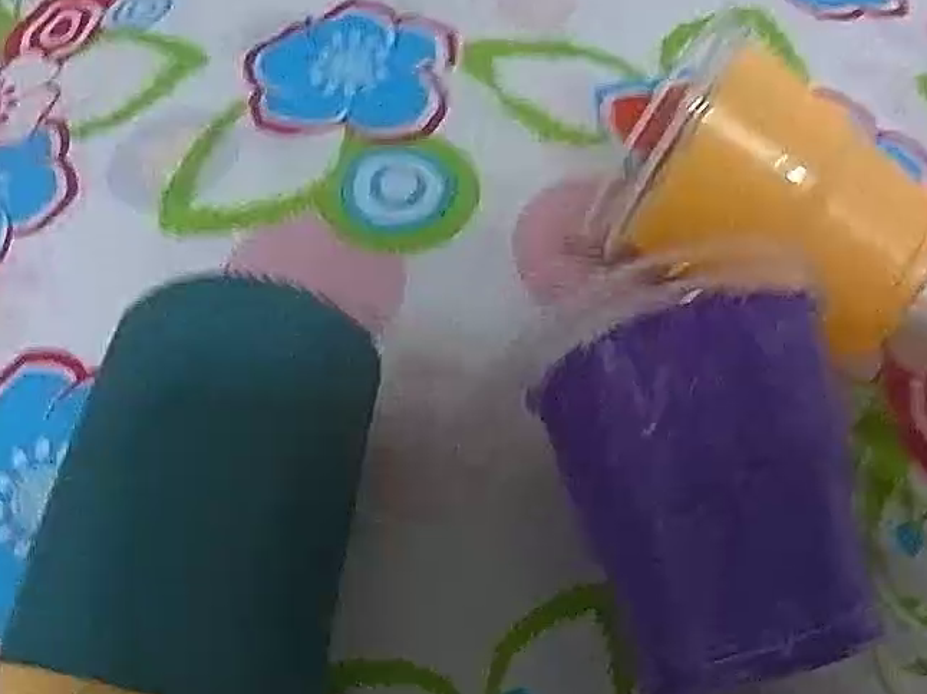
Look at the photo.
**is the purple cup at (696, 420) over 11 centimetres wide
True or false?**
false

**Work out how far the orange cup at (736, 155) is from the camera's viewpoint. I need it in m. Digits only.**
0.194

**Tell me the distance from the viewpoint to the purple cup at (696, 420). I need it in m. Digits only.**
0.159

